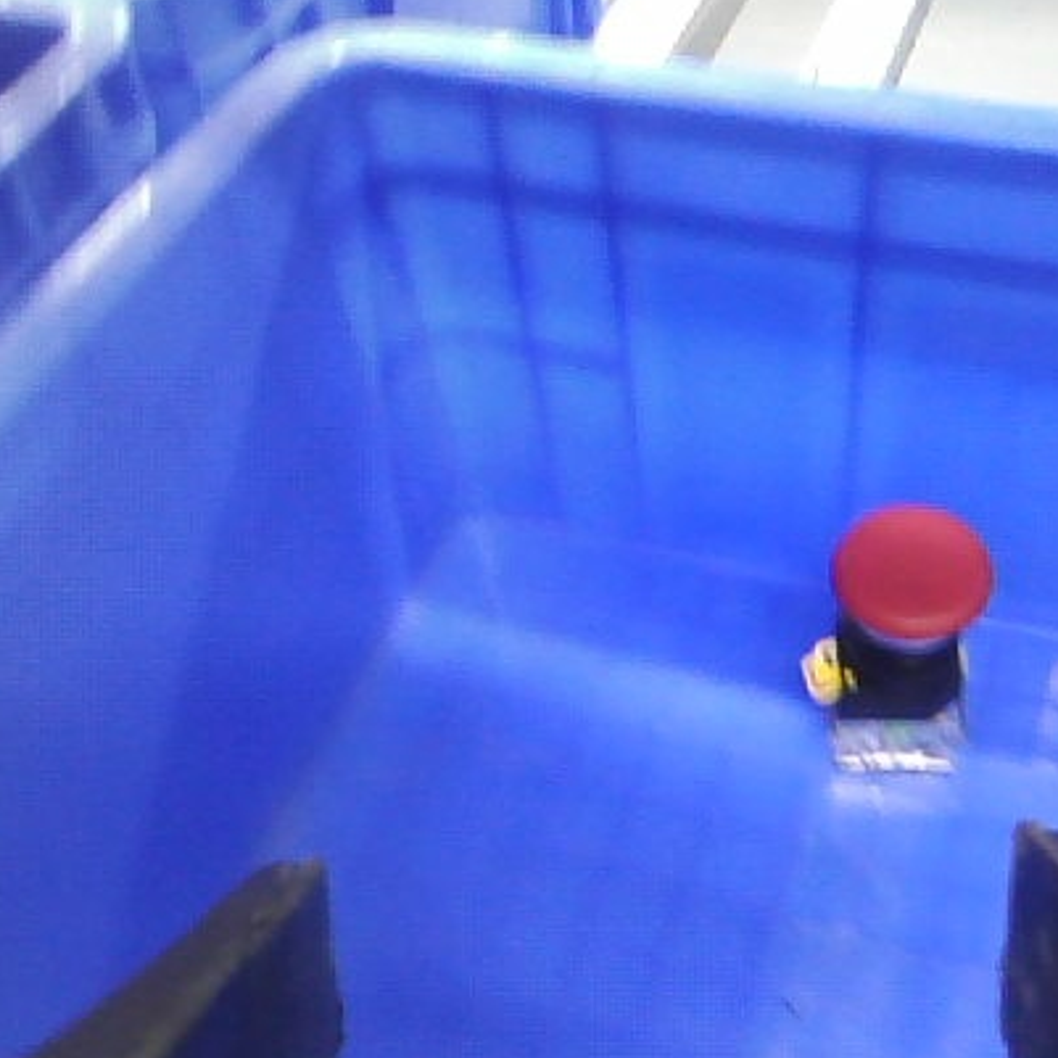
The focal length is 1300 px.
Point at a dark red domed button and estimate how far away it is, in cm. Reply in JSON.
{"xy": [911, 565], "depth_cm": 31.2}
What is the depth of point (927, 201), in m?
0.289
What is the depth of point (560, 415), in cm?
38.0
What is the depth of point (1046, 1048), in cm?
10.6
